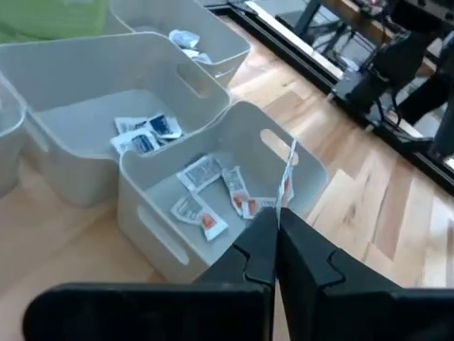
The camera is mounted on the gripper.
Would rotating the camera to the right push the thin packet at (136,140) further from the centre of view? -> Yes
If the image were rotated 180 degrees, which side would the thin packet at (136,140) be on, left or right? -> Right
